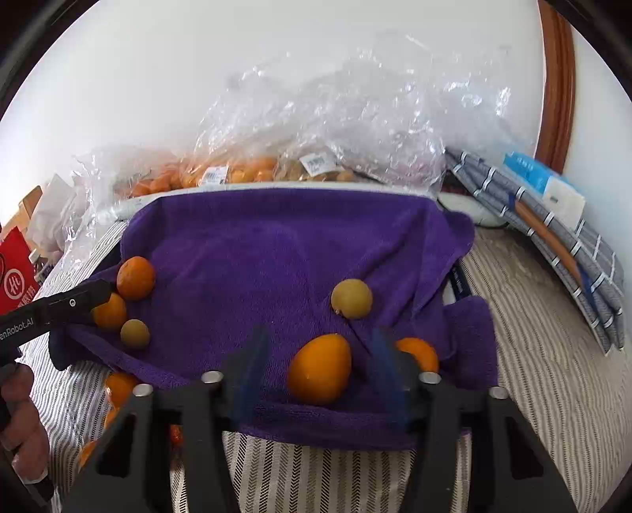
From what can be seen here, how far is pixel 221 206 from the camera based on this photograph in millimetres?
253

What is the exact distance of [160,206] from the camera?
25.2 cm

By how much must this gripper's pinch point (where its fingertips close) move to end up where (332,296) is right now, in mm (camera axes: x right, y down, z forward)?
(7, -19, 32)

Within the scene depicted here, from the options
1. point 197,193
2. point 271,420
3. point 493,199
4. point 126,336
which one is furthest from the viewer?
point 197,193

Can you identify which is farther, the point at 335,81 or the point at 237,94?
the point at 237,94

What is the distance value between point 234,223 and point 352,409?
8.52 inches

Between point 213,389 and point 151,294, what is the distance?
0.17 m

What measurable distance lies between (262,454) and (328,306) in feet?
0.35

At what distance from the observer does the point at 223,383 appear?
0.07 meters

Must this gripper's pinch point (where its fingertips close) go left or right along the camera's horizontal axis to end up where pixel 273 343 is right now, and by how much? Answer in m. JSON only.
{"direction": "left", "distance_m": 0.032}

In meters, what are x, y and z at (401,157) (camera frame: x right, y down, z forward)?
(0.094, -0.131, 0.251)

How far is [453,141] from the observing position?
21.7 cm

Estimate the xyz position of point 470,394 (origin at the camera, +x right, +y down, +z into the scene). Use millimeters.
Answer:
(53, 44, 66)

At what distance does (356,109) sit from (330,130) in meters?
0.05

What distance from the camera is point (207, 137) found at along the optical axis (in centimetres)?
33.5

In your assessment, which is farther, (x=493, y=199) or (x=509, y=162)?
(x=509, y=162)

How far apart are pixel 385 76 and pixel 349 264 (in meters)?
0.24

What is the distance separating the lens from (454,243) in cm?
17.1

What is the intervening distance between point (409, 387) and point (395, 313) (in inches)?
3.57

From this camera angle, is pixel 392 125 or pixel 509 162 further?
pixel 509 162

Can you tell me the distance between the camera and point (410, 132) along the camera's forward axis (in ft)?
0.78

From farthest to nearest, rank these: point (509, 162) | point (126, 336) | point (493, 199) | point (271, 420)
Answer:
1. point (509, 162)
2. point (493, 199)
3. point (126, 336)
4. point (271, 420)

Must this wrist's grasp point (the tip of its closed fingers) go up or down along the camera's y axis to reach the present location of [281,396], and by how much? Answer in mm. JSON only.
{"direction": "down", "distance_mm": 37}

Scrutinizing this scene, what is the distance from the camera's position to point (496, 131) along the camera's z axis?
0.16 meters

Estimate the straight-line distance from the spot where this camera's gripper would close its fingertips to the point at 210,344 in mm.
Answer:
81

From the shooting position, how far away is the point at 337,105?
0.28m

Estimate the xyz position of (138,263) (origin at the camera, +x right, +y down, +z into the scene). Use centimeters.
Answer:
(-16.2, -0.6, 17.2)
